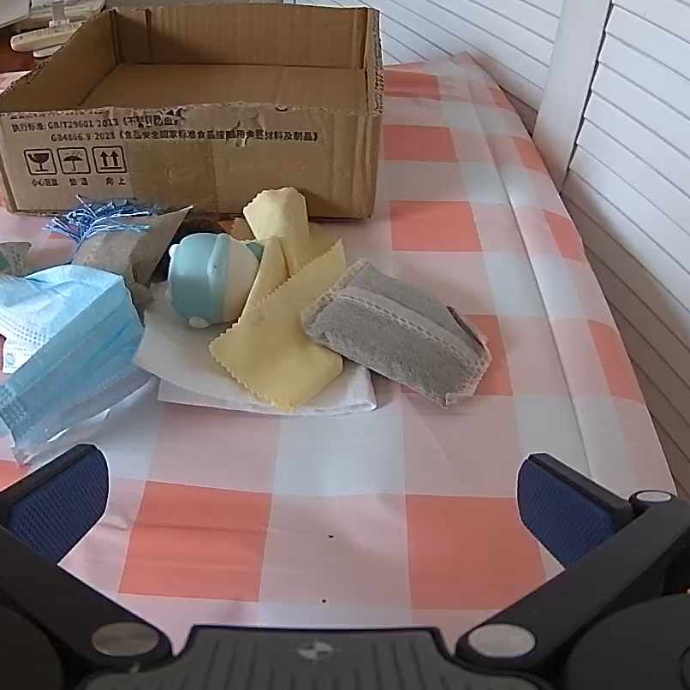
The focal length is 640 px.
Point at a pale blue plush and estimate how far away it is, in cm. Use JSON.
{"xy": [209, 282], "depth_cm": 30.0}
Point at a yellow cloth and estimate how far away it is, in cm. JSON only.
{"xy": [285, 337], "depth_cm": 30.7}
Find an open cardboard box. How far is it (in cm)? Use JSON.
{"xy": [199, 131], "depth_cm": 35.2}
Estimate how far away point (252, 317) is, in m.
0.300
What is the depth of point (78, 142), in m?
0.358
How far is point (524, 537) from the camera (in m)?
0.241
